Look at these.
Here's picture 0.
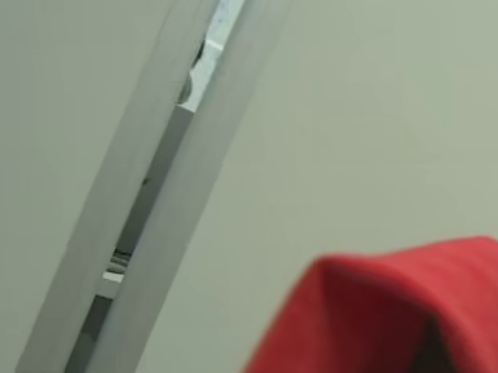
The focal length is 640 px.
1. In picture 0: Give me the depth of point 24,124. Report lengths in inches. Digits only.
22.2
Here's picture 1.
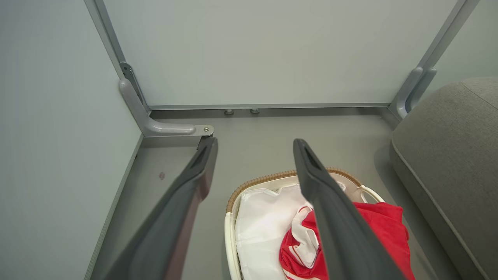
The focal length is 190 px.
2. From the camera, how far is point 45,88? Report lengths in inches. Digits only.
10.2
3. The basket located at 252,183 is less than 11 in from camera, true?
no
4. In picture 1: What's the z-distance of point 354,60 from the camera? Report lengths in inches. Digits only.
24.1
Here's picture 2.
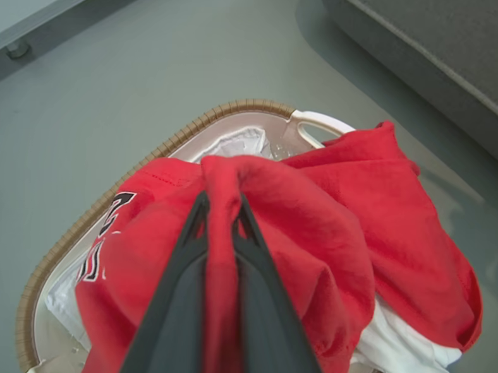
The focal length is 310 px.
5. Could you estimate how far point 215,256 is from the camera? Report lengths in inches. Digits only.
2.9
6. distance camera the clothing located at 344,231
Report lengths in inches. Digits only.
5.0
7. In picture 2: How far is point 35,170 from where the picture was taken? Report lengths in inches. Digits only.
15.8
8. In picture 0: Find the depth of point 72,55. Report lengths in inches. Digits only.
22.5
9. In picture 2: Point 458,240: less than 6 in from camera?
no
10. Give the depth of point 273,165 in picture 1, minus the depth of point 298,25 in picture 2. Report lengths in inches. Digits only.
3.7
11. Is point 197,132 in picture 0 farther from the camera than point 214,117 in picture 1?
no
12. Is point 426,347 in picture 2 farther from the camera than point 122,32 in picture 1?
no
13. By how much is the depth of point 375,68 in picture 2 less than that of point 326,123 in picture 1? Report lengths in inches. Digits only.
10.8
